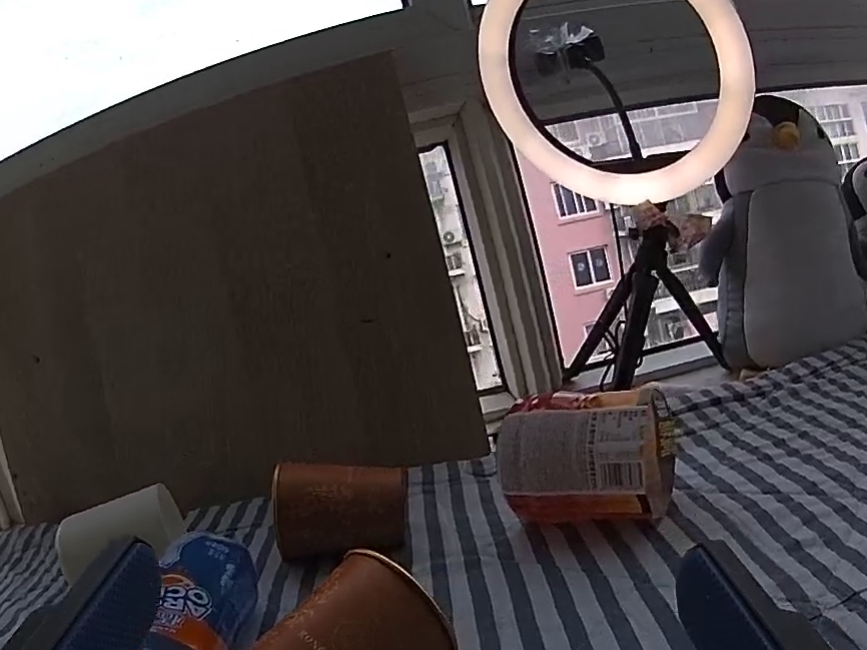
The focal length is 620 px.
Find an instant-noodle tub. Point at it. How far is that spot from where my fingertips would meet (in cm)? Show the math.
Where the fingertips would meet: at (419, 532), depth ≈ 12.9 cm
Instant-noodle tub: at (584, 467), depth ≈ 34.4 cm
Forward = object depth - fingertip depth = 34.4 - 12.9 = 21.5 cm
Right of the fingertips ≈ 9.7 cm
Down from the fingertips ≈ 2.4 cm
Distance = sqrt(forward^2 + right^2 + down^2) = sqrt(21.5^2 + 9.7^2 + 2.4^2) = 23.7 cm
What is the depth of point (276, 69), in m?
0.597
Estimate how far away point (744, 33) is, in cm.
38.2
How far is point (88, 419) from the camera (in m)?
0.606
